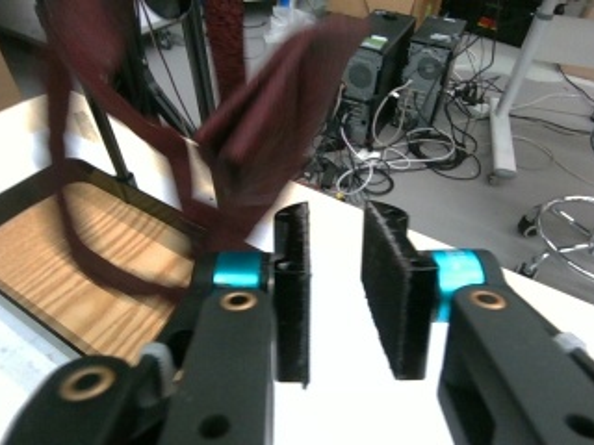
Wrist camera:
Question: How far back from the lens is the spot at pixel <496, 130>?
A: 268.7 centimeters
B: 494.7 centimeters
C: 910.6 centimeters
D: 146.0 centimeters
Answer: D

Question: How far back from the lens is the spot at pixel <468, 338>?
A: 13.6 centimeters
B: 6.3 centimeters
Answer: B

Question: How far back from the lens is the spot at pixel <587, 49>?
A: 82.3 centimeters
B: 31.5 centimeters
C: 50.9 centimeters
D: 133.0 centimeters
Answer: D

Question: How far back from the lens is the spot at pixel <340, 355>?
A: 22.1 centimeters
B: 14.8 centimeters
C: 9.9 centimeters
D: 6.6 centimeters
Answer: A

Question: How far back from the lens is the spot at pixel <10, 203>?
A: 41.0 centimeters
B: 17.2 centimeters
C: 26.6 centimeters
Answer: C

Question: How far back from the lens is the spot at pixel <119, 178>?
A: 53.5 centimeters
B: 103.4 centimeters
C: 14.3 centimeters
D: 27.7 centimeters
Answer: D

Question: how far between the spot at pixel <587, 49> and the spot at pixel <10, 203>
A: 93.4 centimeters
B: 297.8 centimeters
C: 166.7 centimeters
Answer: C

